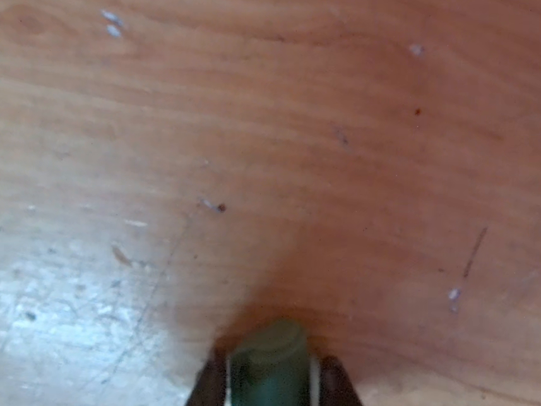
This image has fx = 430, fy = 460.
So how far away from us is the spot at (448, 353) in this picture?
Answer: The camera is 10.3 centimeters from the spot at (448, 353).
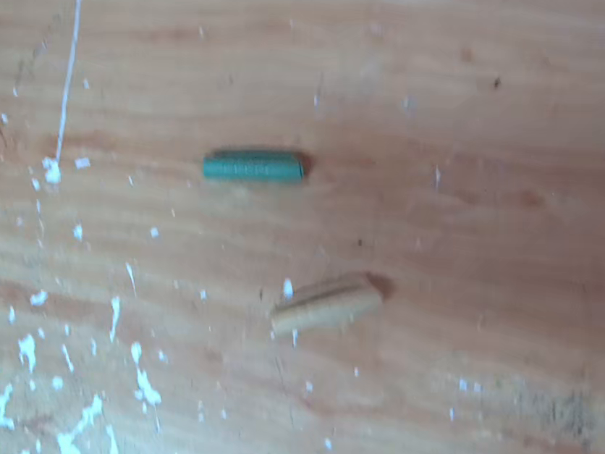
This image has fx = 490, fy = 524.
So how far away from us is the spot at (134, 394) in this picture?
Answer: The camera is 26.1 centimeters from the spot at (134, 394).
